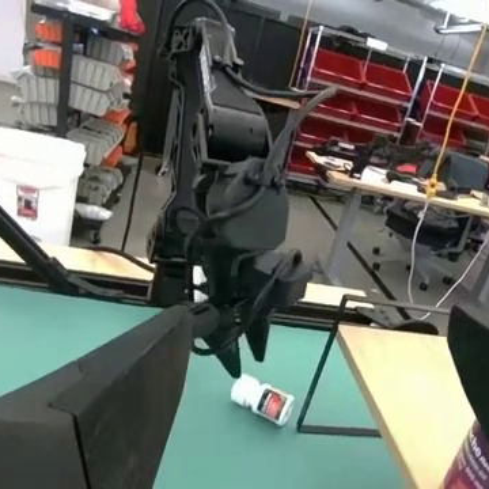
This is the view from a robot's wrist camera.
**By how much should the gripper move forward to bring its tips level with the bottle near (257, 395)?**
~12.1 inches

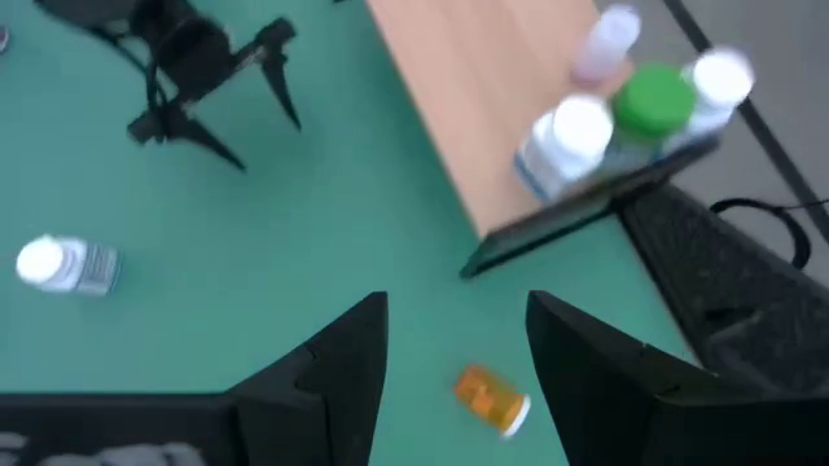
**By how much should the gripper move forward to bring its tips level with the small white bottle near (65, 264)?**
~10.1 inches

